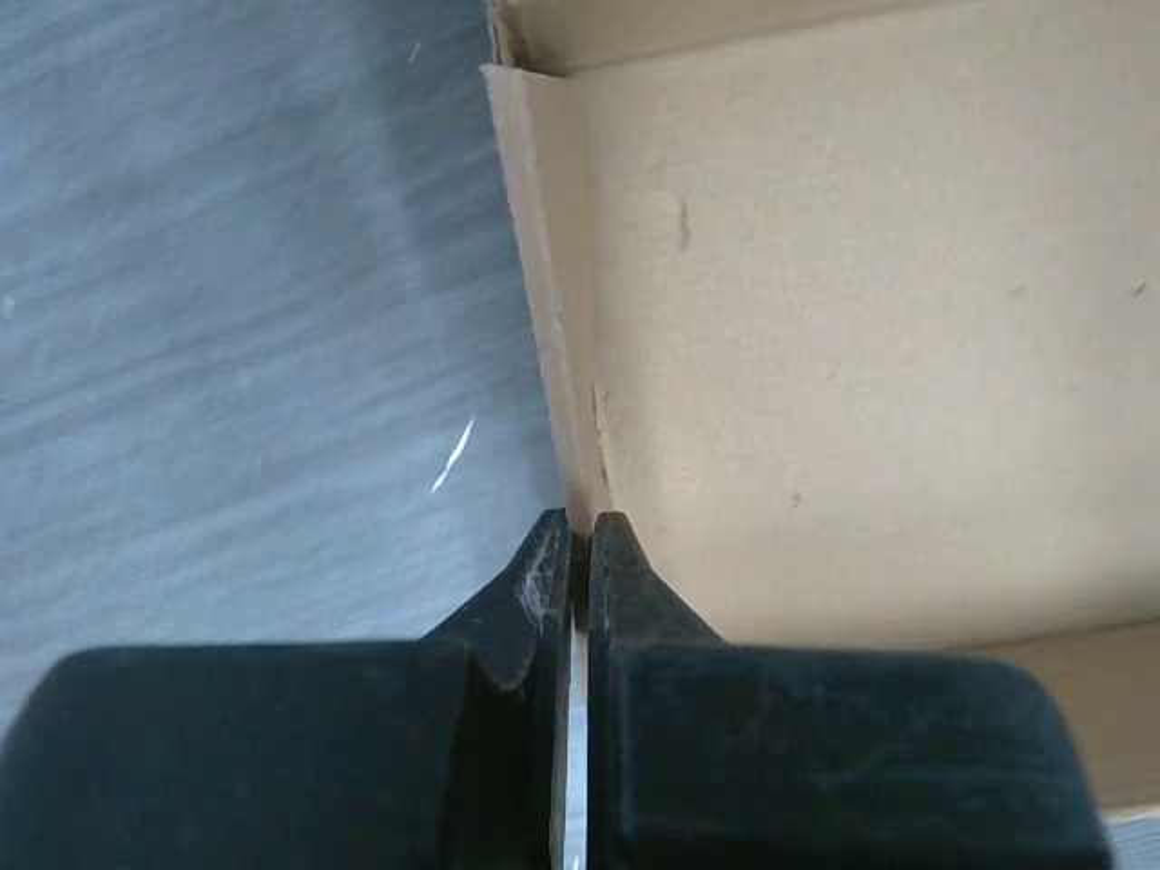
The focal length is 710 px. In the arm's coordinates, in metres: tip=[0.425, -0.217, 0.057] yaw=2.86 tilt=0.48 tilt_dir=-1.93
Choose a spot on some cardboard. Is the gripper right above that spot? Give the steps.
Cardboard: at (840, 254)
Spot straight below the gripper: (565, 439)
Error right in the image ≈ 0.065 m
Error up in the image ≈ 0.048 m
Image right, in the arm's axes = (cos(yaw), sin(yaw)) = (cos(2.86), sin(2.86)) = (-0.961, 0.278)
Image up, in the arm's axes = (-sin(yaw), cos(yaw)) = (-0.278, -0.961)
Move = error right × image right + error up × image up = 0.065 × (-0.961, 0.278) + 0.048 × (-0.278, -0.961) = (-0.076, -0.028) m
New position = tip + move = (0.425, -0.217) + (-0.076, -0.028) = (0.349, -0.245) m
Distance to move = √((-0.076)² + (-0.028)²) = 0.081 m
Lined up (within 0.02 m)? 0.081 ≥ 0.02, so no
